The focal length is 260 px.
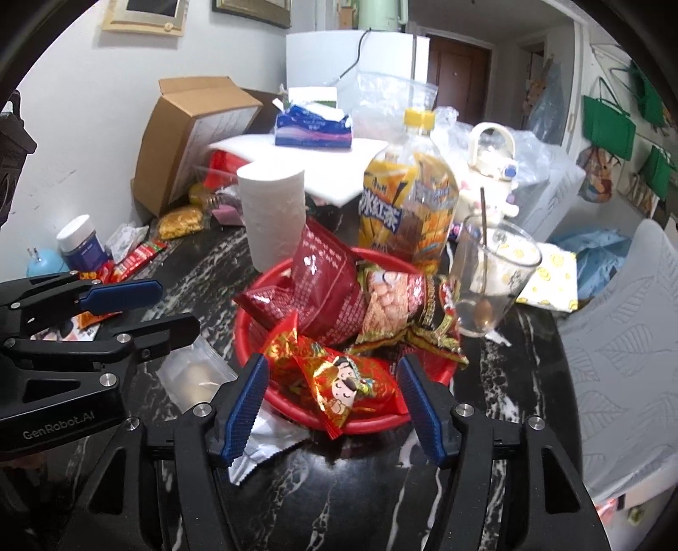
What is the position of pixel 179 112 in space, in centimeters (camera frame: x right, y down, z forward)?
(-23.3, -26.8, 27.6)

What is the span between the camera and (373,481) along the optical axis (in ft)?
0.517

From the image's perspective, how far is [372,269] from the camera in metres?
0.207

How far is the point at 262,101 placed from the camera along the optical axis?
514mm

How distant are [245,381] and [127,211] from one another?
21.44 inches

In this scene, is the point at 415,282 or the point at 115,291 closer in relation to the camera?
the point at 115,291

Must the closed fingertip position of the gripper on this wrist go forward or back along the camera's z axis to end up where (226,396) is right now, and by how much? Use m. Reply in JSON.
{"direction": "back", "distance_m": 0.045}

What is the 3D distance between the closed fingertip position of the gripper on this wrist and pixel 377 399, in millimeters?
41

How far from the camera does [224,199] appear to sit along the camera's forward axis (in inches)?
15.85

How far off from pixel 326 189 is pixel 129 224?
0.436 meters

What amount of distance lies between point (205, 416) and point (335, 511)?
0.147 metres

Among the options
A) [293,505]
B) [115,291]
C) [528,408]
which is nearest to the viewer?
[115,291]

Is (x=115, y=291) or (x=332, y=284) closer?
(x=115, y=291)

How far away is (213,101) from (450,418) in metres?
0.518

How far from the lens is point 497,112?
7.123ft

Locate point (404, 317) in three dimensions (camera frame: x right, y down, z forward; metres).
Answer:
(0.046, 0.018, 0.165)

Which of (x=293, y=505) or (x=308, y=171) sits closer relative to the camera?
(x=293, y=505)

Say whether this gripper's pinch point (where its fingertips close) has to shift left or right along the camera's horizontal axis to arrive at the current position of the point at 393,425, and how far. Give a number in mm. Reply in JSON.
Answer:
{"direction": "right", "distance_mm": 35}

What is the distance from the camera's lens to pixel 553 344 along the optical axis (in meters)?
0.240

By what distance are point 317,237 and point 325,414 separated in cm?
13.0

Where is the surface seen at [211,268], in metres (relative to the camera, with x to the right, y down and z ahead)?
(-0.168, -0.030, 0.331)

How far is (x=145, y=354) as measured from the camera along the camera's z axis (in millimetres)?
94

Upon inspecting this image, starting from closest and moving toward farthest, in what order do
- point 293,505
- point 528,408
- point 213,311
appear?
point 293,505, point 528,408, point 213,311

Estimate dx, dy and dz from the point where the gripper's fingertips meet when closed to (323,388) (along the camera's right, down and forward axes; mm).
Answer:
(-7, 19, 10)

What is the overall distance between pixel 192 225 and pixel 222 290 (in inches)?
6.99

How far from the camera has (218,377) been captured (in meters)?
0.181

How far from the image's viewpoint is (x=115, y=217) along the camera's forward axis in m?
0.375
